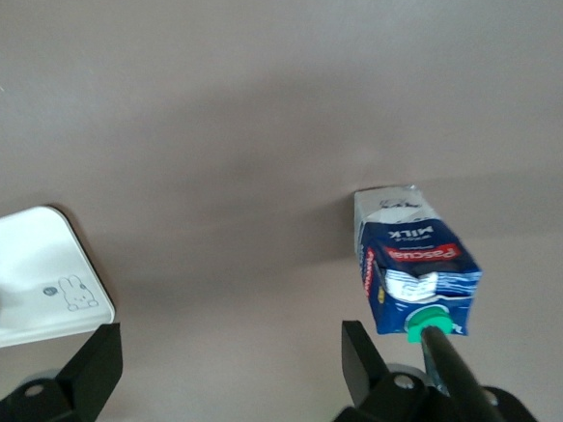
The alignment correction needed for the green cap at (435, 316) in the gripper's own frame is 0.141m to the right and 0.043m down.
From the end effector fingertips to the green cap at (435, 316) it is 0.178m.
